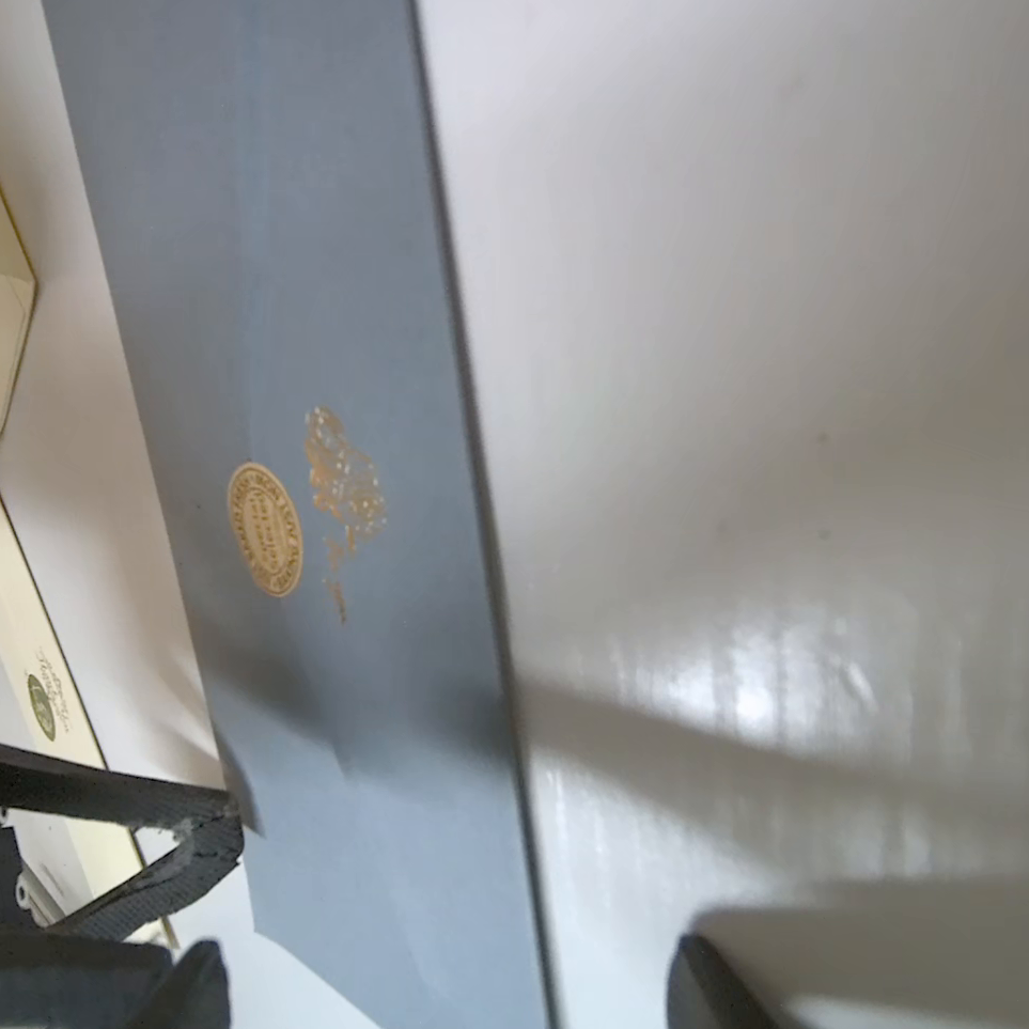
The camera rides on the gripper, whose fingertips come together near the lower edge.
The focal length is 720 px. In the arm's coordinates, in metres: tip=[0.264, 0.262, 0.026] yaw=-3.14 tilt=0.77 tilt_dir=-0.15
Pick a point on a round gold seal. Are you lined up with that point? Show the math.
Round gold seal: pixel (263, 512)
Spot straight below the gripper: (556, 882)
Error right in the image ≈ -0.075 m
Error up in the image ≈ 0.041 m
Image right, in the arm's axes = (cos(yaw), sin(yaw)) = (cos(-3.14), sin(-3.14)) = (-1.000, -0.002)
Image up, in the arm's axes = (-sin(yaw), cos(yaw)) = (0.002, -1.000)
Move = error right × image right + error up × image up = -0.075 × (-1.000, -0.002) + 0.041 × (0.002, -1.000) = (0.075, -0.041) m
New position = tip + move = (0.264, 0.262) + (0.075, -0.041) = (0.339, 0.221) m
Distance to move = √(0.075² + (-0.041)²) = 0.085 m
Lined up (within 0.02 m)? 0.085 ≥ 0.02, so no
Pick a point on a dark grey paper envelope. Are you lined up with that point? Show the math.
Dark grey paper envelope: pixel (242, 71)
Spot straight below the gripper: (556, 882)
Error right in the image ≈ -0.067 m
Error up in the image ≈ 0.111 m
Image right, in the arm's axes = (cos(yaw), sin(yaw)) = (cos(-3.14), sin(-3.14)) = (-1.000, -0.002)
Image up, in the arm's axes = (-sin(yaw), cos(yaw)) = (0.002, -1.000)
Move = error right × image right + error up × image up = -0.067 × (-1.000, -0.002) + 0.111 × (0.002, -1.000) = (0.067, -0.111) m
New position = tip + move = (0.264, 0.262) + (0.067, -0.111) = (0.331, 0.151) m
Distance to move = √(0.067² + (-0.111)²) = 0.130 m
Lined up (within 0.02 m)? 0.130 ≥ 0.02, so no
